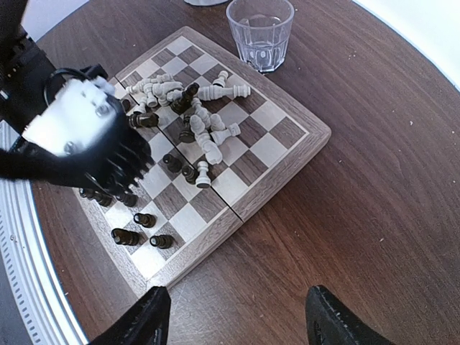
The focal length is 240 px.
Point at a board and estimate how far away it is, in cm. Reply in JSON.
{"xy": [283, 136], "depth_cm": 26.6}
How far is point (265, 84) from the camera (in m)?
0.292
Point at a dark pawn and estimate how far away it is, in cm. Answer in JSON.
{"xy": [181, 104], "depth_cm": 27.7}
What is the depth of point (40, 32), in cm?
49.0
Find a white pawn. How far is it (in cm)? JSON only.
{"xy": [203, 181], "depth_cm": 24.3}
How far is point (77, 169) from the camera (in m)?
0.104
